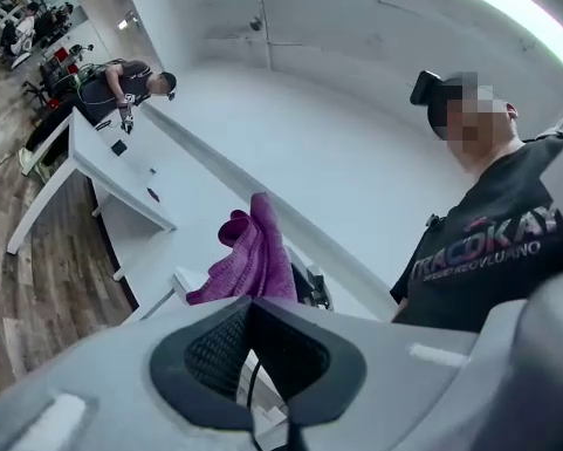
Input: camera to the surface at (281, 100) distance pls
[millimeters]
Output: about 1689 millimeters
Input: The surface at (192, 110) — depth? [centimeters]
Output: about 169.5 centimeters
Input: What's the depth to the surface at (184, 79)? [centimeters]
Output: about 207.9 centimeters
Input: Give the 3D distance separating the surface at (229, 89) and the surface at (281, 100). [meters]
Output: about 0.754 meters
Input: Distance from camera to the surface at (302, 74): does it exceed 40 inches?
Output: yes
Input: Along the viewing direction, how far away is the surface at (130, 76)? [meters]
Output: about 0.838 meters
